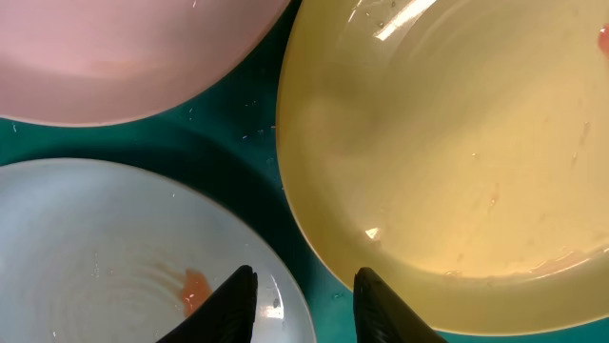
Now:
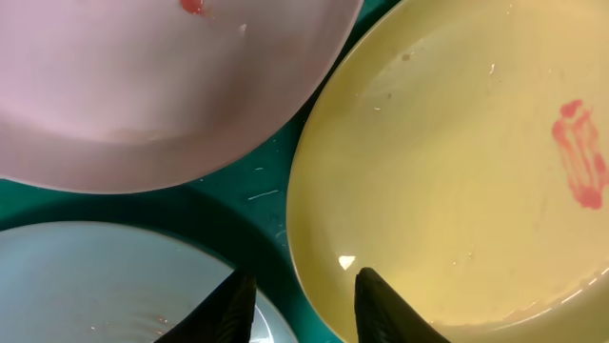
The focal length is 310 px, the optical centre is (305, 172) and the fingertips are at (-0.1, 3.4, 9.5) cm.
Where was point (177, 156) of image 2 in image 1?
[159, 86]
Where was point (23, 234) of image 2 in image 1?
[16, 171]
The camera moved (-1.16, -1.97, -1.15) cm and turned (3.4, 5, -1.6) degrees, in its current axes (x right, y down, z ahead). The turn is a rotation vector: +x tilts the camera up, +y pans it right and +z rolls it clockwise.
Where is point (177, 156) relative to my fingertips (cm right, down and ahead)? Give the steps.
In image 1: (159, 86)
Lens distortion: small
Without the rotation = (159, 86) rotated by (-3.4, -5, 1.6) degrees = (129, 98)
Shift in y = 98 - 156 = -58 px
Pixels from centre = 98 - 172 = -74 px
Depth = (focal length × move down - pixels from centre × move ahead) / shift = (310 × (-1.97) - (-74) × (-1.15)) / (-58) = (-610.7 - 85.1) / (-58) = -695.8 / (-58) = 12.0 cm
Right of the camera = (x - centre x) × depth / focal length = (177 - 305) × 12.0 / 310 = -5.0 cm
Down from the camera = (y - centre y) × depth / focal length = (156 - 172) × 12.0 / 310 = -0.6 cm
From the fingertips = (right, down, depth) - fingertips = (-5.0, -0.6, 12.0) - (-0.1, 3.4, 9.5) = (-4.9, -4.0, 2.5) cm
Between the fingers? no
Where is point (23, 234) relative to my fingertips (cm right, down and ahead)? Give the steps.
In image 1: (16, 171)
Lens distortion: small
Without the rotation = (16, 171) rotated by (-3.4, -5, 1.6) degrees = (-40, 181)
Shift in x = -40 - 23 = -63 px
Pixels from centre = -40 - 305 = -345 px
Depth = (focal length × move right - pixels from centre × move ahead) / shift = (310 × (-1.16) - (-345) × (-1.15)) / (-63) = (-359.6 - 396.75) / (-63) = -756.35 / (-63) = 12.0 cm
Right of the camera ≈ -11.1 cm
Down from the camera ≈ 2.4 cm
From the fingertips = (right, down, depth) - fingertips = (-11.1, 2.4, 12.0) - (-0.1, 3.4, 9.5) = (-11.0, -1.0, 2.5) cm
Between the fingers? no
